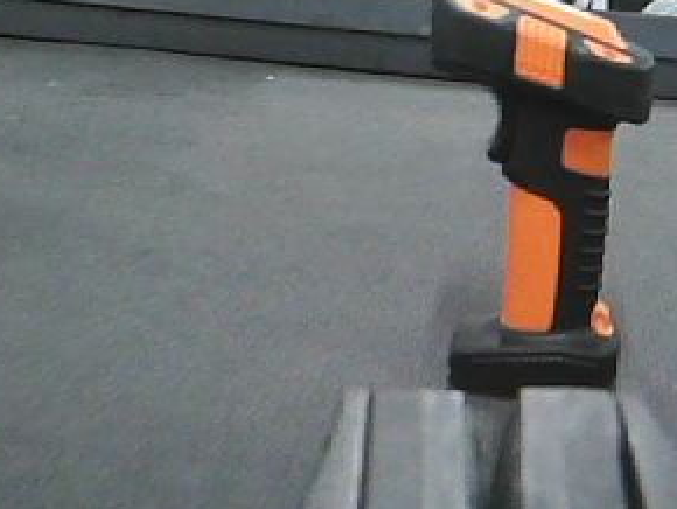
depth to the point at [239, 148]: 33.9 inches
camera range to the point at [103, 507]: 16.9 inches
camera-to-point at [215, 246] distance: 26.6 inches
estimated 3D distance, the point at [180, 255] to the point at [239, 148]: 8.6 inches
